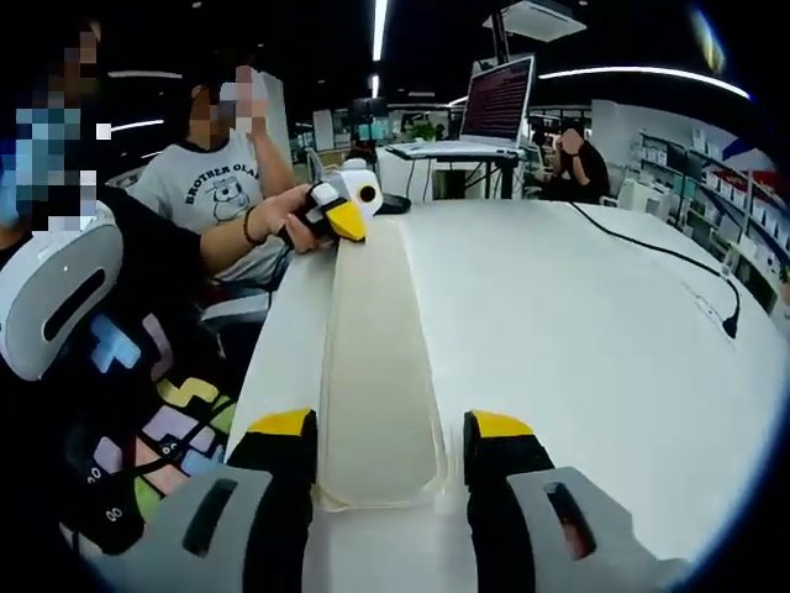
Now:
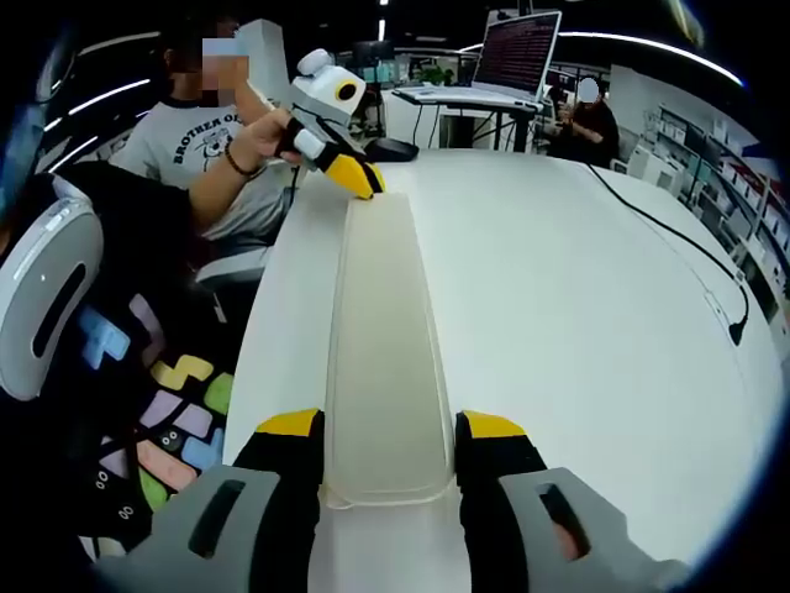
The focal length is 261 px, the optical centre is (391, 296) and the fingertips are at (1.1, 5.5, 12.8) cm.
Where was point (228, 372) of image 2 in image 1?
[233, 398]
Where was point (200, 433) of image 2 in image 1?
[202, 447]
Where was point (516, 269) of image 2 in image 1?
[504, 299]
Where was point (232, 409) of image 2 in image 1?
[233, 427]
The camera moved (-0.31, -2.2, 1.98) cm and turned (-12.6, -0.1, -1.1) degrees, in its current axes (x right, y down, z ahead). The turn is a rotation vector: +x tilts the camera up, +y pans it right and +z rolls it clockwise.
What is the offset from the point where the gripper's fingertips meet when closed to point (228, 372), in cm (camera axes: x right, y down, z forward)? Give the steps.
In image 1: (233, 398)
Lens distortion: too large to triangulate
Depth by eye ~ 19.1 cm
Right of the camera ~ -14.4 cm
Down from the camera ~ 6.7 cm
Offset = (right, down, depth) - fingertips = (-14.4, 6.7, 19.1) - (1.1, 5.5, 12.8) = (-15.5, 1.2, 6.3) cm
Would the fingertips close on that exact spot? no
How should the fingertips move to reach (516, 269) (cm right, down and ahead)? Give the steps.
In image 1: (504, 299)
Lens distortion: too large to triangulate
Depth by eye ~ 20.6 cm
Right of the camera ~ 10.8 cm
Down from the camera ~ -2.3 cm
Offset = (right, down, depth) - fingertips = (10.8, -2.3, 20.6) - (1.1, 5.5, 12.8) = (9.7, -7.8, 7.8) cm
Would the fingertips close on that exact spot? no
